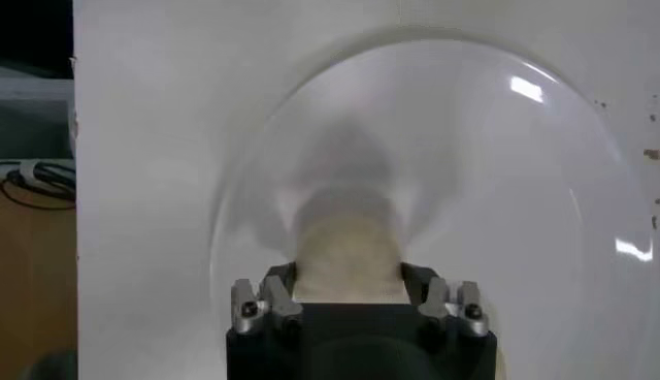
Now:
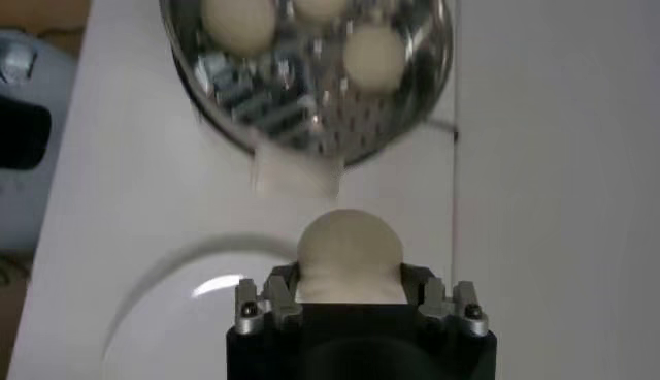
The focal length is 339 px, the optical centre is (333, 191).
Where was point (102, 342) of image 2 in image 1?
[205, 232]
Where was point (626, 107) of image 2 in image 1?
out of view
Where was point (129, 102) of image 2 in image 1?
out of view
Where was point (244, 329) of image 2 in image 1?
on the gripper
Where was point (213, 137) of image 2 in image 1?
out of view
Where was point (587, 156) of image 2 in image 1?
out of view
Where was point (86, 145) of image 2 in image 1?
out of view
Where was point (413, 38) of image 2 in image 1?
out of view
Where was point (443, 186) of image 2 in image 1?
out of view
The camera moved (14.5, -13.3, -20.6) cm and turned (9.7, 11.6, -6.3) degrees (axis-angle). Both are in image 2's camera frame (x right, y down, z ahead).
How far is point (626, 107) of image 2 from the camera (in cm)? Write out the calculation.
Match in image 1: out of view, so can't triangulate
Estimated depth ≈ 35.4 cm
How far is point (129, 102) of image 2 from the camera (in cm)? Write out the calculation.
Match in image 1: out of view, so can't triangulate
Estimated depth ≈ 46.5 cm
